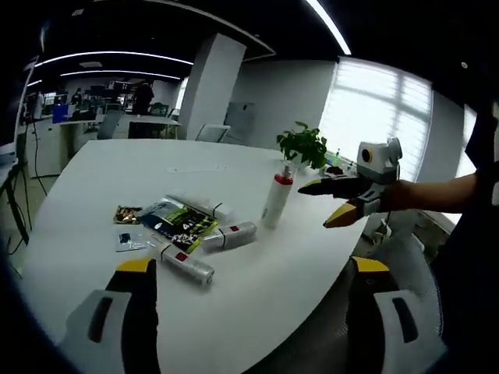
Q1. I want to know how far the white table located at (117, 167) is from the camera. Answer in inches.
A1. 18 in

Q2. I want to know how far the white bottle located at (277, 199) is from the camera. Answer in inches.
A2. 15 in

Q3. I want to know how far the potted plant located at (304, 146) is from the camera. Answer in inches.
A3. 40 in

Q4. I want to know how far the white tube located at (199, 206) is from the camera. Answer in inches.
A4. 15 in

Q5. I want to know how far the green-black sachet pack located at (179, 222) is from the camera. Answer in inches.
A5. 13 in

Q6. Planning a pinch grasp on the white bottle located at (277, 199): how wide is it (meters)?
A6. 0.04 m

